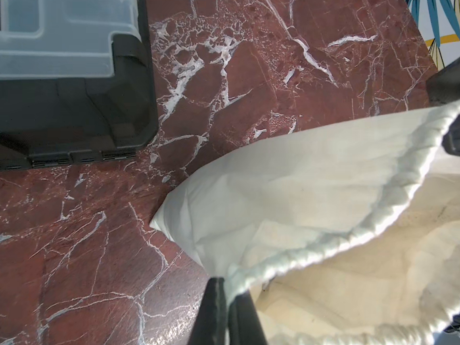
Going 8 centimetres along the direction the fingers point: short of the plastic toolbox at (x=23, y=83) still?
Answer: yep
How much should the claw move across and up or down to aim at the plastic toolbox? Measure in cm. Answer in a sentence.
Answer: The alignment correction needed for the plastic toolbox in the tool frame is 13.0 centimetres left and 3.9 centimetres up.
